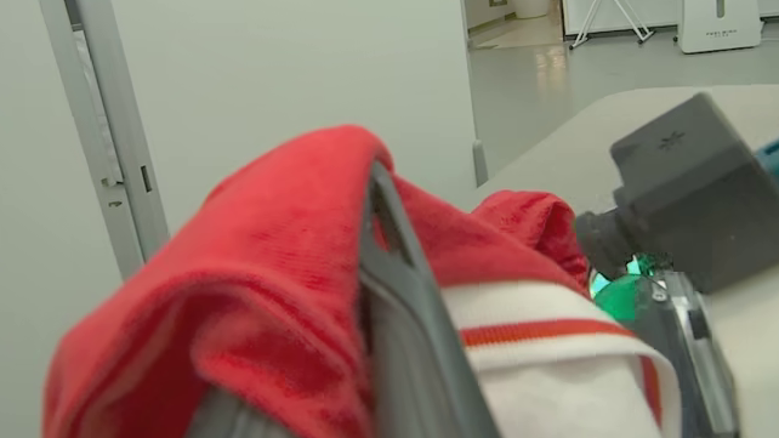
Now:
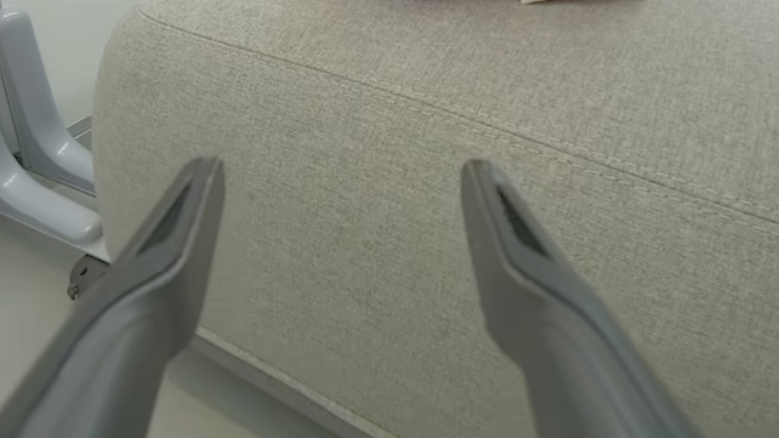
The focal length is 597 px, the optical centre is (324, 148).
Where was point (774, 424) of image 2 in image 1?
out of view
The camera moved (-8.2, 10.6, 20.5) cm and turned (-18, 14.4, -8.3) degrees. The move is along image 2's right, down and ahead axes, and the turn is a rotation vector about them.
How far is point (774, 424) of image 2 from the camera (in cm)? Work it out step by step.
Match in image 1: out of view, so can't triangulate
Estimated depth ≈ 23.1 cm
